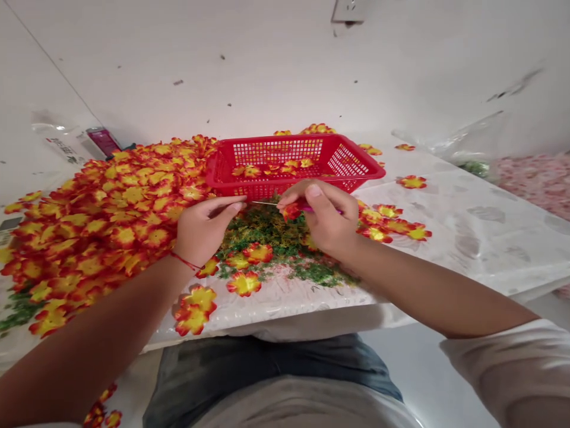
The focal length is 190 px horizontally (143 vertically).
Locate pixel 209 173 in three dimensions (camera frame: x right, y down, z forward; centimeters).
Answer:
(-15.4, -10.9, 35.8)

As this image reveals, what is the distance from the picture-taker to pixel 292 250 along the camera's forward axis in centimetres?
33.4

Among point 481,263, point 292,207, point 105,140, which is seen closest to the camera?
point 292,207

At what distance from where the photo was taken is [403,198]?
1.612ft

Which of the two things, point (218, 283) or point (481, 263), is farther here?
point (481, 263)

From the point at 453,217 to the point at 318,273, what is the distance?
34.3 cm

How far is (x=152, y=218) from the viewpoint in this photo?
0.967 ft

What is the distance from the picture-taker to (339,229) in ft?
0.73

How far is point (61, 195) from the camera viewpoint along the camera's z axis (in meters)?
0.34

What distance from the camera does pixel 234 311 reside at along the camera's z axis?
0.852 feet

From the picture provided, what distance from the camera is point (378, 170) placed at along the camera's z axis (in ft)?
1.28

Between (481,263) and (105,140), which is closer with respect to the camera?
(481,263)

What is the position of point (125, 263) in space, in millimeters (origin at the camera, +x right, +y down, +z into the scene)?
(-251, 105, 255)

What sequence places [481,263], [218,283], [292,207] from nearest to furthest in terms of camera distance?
[292,207], [218,283], [481,263]

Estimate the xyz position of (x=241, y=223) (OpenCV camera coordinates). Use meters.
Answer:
(-0.084, 0.025, 0.349)

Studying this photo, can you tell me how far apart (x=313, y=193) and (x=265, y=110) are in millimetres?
617

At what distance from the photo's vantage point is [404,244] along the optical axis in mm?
388

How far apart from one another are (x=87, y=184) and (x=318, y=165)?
22.68 inches

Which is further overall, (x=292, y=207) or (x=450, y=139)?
(x=450, y=139)

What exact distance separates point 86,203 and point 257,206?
13.83 inches

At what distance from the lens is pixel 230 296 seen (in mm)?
269

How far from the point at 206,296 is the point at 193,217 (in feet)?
0.53

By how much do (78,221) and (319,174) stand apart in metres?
0.56
